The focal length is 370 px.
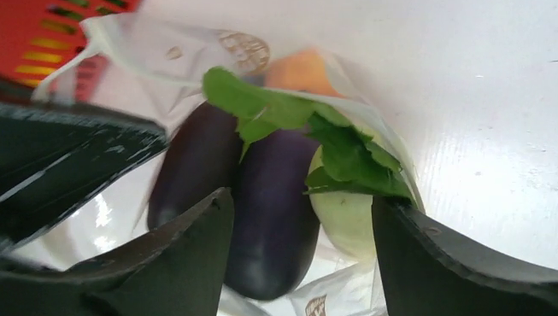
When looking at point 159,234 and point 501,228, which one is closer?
point 159,234

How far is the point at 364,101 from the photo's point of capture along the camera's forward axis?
13.90 inches

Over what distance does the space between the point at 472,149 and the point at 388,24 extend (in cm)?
14.1

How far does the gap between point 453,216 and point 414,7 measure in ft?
0.657

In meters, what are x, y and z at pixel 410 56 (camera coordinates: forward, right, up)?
(0.339, 0.125, 0.096)

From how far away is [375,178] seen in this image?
128 mm

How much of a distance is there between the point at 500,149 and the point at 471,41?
10.2 centimetres

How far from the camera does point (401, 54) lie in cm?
34.1

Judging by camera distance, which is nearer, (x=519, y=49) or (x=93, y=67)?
(x=519, y=49)

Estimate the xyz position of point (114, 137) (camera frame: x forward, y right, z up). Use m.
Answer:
(0.174, -0.075, 0.010)

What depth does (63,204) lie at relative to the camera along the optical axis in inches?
6.77

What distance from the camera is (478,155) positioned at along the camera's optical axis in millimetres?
325

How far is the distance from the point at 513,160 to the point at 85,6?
0.423 meters

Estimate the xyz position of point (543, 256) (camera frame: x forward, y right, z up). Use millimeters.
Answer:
(312, 236, -88)

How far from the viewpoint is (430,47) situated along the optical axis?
0.333 metres

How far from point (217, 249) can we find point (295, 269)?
0.459 feet

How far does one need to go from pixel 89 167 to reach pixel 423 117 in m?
0.280

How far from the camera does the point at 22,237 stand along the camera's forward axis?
16.0 centimetres

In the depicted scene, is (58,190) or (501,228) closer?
(58,190)

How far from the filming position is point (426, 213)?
0.342 m

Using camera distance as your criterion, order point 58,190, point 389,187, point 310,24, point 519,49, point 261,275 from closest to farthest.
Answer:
point 389,187 < point 58,190 < point 261,275 < point 519,49 < point 310,24

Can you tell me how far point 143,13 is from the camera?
0.422 meters

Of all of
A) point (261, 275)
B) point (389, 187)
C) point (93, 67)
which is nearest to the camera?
point (389, 187)
